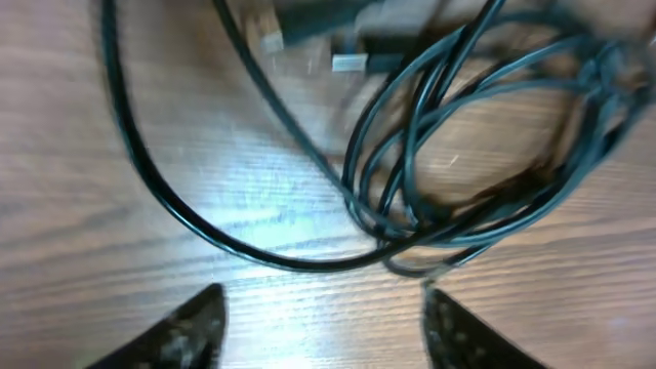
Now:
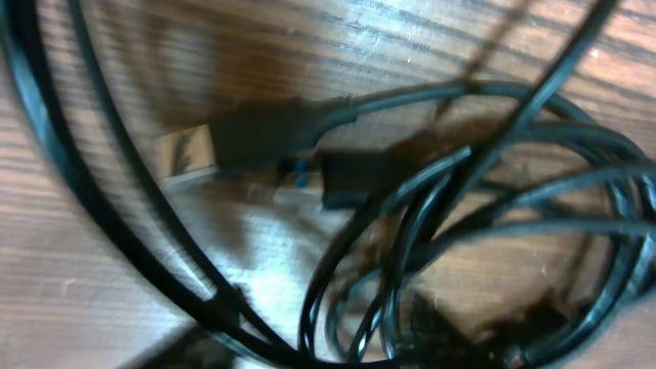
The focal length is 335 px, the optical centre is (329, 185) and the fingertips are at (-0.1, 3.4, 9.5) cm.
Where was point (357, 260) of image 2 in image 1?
[385, 124]
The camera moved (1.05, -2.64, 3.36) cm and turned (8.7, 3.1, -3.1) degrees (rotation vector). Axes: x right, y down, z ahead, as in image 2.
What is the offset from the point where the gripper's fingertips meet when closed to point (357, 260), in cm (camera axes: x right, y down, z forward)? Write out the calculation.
Match in image 1: (385, 124)
Lens distortion: small
Corrected for the turn = (385, 124) rotated by (-8.7, -3.1, 3.1) degrees = (368, 178)
Parallax in y = 178 - 260 = -82 px
Pixels from centre = 178 - 185 = -7 px
Depth = (focal length * move down - pixels from centre * move ahead) / parallax = (335 * (-2.64) - (-7) * 3.36) / (-82) = (-884.4 - (-23.52)) / (-82) = -860.88 / (-82) = 10.5 cm
Right of the camera = (x - centre x) * depth / focal length = (357 - 329) * 10.5 / 335 = 0.9 cm
Down from the camera = (y - centre y) * depth / focal length = (260 - 185) * 10.5 / 335 = 2.4 cm
From the fingertips = (right, down, depth) - fingertips = (0.9, 2.4, 10.5) - (-0.1, 3.4, 9.5) = (1.0, -1.0, 1.0) cm
Between the fingers? maybe
